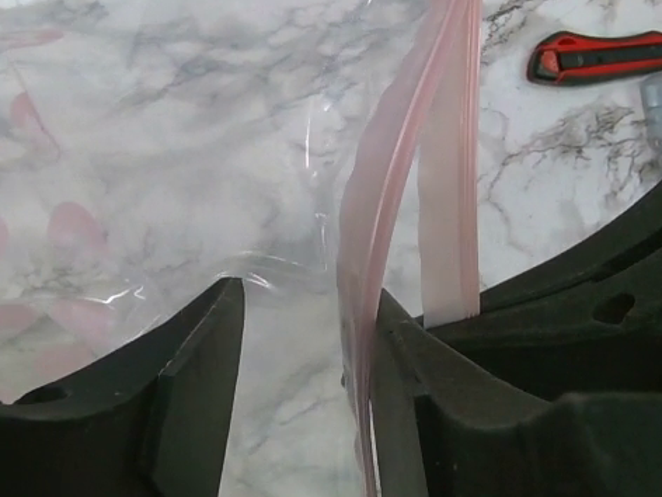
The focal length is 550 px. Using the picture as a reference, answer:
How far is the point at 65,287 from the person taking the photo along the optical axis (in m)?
0.314

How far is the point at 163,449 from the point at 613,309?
0.335 ft

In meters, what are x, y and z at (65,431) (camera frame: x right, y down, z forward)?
(-0.023, 0.016, 0.048)

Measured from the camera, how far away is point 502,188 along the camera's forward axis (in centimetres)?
40.7

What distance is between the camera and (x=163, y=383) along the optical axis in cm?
8.0

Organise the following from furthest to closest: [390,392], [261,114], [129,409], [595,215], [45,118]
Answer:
[595,215] → [261,114] → [45,118] → [390,392] → [129,409]

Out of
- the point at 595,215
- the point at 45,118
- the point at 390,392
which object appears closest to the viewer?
the point at 390,392

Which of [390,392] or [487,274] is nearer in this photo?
[390,392]

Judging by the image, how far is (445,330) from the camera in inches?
6.02

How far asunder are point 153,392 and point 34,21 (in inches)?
12.47

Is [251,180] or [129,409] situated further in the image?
[251,180]

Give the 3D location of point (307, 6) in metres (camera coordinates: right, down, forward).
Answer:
(-0.016, -0.163, 0.364)

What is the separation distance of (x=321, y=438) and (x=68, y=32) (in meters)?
0.295

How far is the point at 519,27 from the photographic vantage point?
1.363 ft

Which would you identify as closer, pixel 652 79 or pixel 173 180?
pixel 173 180

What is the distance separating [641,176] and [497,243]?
151mm

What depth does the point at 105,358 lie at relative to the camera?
0.091m

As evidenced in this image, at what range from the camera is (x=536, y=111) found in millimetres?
418

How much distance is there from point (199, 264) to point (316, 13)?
0.185 metres

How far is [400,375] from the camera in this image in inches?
3.45

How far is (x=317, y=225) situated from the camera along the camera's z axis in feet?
1.189

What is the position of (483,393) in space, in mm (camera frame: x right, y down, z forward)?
(22, 21, 79)
